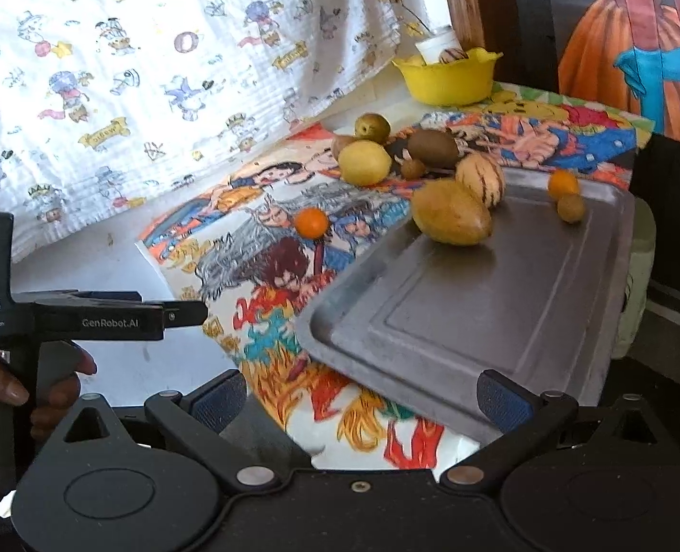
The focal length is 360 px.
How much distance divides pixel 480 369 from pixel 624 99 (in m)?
0.875

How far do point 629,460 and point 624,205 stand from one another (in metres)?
0.311

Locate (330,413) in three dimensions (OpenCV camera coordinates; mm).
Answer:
(-6, 75, 187)

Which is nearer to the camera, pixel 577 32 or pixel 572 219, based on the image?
pixel 572 219

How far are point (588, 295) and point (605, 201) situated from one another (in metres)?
0.141

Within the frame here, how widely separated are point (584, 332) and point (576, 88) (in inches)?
33.23

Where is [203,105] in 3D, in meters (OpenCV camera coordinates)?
(-0.197, -0.243, 0.442)

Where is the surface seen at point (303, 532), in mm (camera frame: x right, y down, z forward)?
(-6, 38, 43)

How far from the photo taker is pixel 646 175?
65.1cm

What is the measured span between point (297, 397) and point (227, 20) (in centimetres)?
50.4

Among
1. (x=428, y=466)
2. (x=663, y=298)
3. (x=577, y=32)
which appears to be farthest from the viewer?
(x=663, y=298)

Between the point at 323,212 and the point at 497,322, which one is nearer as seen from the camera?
the point at 497,322

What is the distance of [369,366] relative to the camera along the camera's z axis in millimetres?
218

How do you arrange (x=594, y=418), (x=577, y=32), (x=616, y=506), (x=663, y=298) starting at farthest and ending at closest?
(x=663, y=298) → (x=577, y=32) → (x=594, y=418) → (x=616, y=506)

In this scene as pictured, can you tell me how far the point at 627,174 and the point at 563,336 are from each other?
0.867 feet

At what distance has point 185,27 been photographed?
1.223 ft

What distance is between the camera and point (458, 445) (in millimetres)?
167

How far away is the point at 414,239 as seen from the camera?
31.4 centimetres

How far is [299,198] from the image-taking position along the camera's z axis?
0.416 meters

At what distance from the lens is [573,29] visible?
57.6 centimetres

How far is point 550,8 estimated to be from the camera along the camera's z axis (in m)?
0.580

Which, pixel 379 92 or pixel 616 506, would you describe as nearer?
pixel 616 506

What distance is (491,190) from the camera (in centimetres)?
30.6
